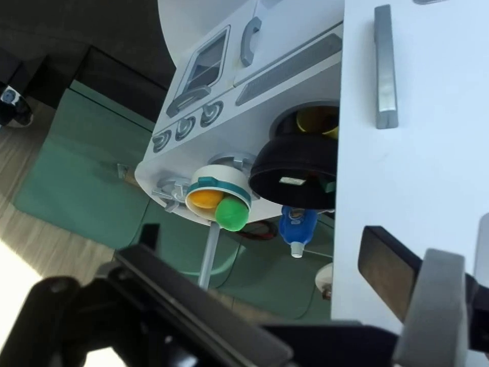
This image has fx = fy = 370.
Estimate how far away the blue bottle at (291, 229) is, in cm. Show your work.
Actual size ~ 7.1 cm
Opposite edges: (278, 225), (312, 236)
Size in pixels = sqrt((312 - 278)**2 + (236 - 225)**2) = 36 px
Depth = focal length * actual size / size in pixels = 370 * 7.1 / 36 = 73.0 cm
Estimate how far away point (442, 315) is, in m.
0.089
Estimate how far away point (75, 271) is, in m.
2.181
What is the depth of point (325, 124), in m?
0.601
